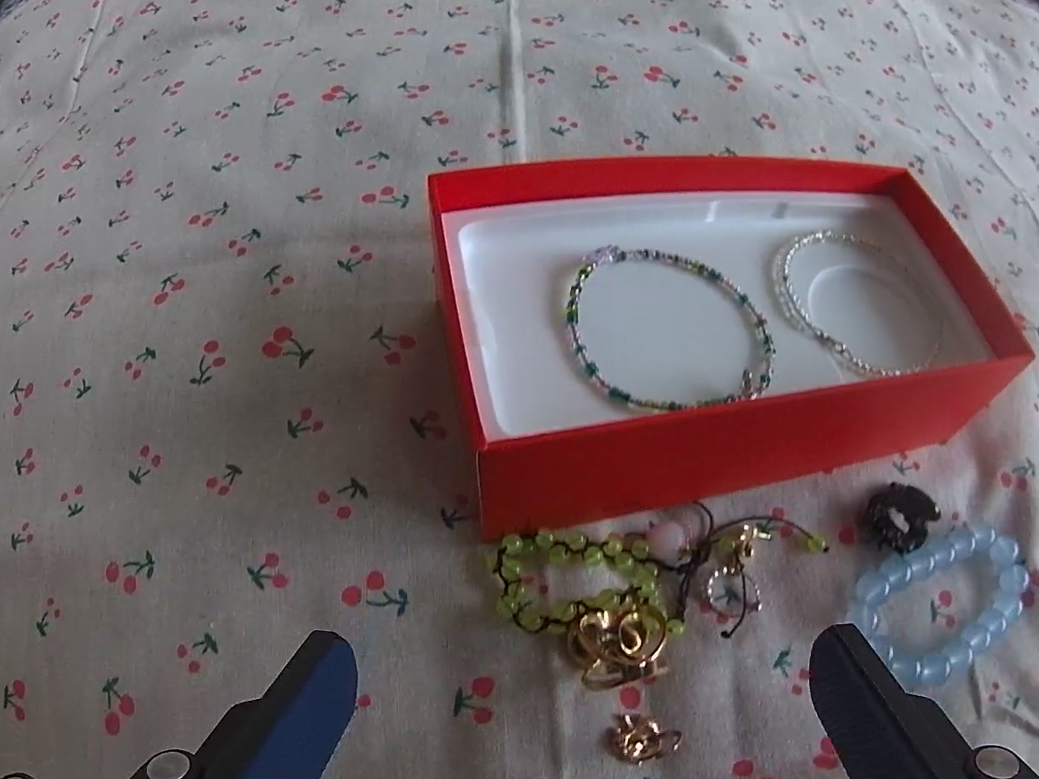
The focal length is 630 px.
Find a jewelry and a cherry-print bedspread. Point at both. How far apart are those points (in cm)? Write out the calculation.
Jewelry: at (767, 366), depth ≈ 17.3 cm
Cherry-print bedspread: at (186, 446), depth ≈ 17.4 cm
Gap across the image ≈ 18.3 cm
Depth gap = 17.4 − 17.3 = 0.1 cm
Distance = √(gap across the image² + depth gap²) = √(18.3² + 0.1²) = 18.3 cm
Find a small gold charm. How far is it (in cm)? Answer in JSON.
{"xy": [640, 742], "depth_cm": 15.8}
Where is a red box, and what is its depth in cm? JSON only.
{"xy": [536, 481], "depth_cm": 14.8}
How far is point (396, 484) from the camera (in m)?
0.181
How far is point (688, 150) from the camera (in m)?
0.265
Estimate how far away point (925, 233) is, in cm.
20.4
